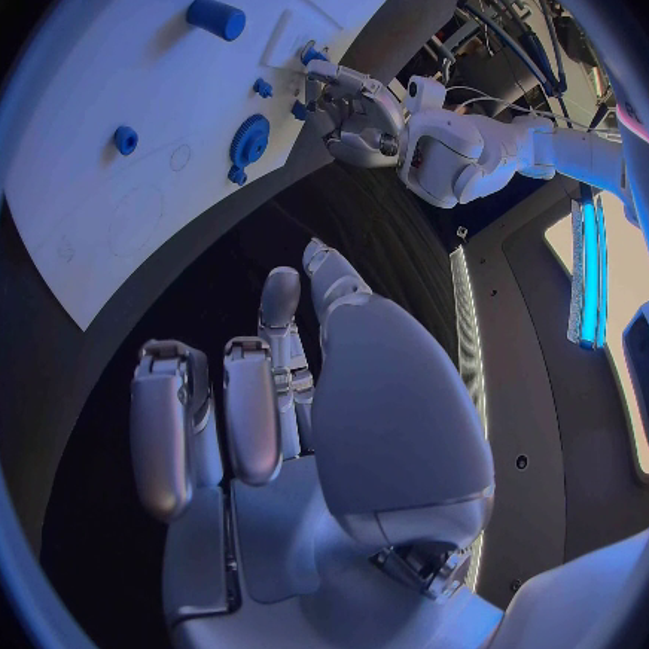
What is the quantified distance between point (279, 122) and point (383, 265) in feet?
3.483

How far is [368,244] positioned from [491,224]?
2332 mm

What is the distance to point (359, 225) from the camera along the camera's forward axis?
1167mm

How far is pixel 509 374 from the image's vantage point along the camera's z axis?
113.5cm

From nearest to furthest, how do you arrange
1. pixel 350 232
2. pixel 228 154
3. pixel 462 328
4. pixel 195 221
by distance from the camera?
1. pixel 228 154
2. pixel 195 221
3. pixel 350 232
4. pixel 462 328

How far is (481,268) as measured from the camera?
1894 millimetres

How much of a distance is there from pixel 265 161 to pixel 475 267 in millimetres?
2583

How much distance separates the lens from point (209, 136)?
14.9 cm

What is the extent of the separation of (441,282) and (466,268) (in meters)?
0.604

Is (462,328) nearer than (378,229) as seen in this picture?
No

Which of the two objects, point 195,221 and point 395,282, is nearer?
point 195,221

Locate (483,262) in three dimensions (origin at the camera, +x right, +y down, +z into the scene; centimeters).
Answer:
(189.0, -62.0, 191.7)

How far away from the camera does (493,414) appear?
1.102 metres

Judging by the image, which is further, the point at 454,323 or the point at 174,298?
the point at 454,323

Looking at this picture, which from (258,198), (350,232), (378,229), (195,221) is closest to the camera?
(195,221)

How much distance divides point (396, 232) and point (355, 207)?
502 mm

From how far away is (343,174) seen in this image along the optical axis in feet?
4.210

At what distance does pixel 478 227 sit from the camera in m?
2.183

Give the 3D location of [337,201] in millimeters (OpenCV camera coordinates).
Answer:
(71, -579, 1101)

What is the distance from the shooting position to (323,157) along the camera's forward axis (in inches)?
22.31

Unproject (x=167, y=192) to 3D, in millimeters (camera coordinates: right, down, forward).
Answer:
(-155, -106, 149)

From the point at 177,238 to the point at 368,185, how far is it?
163.4cm

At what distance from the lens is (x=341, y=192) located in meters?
1.174
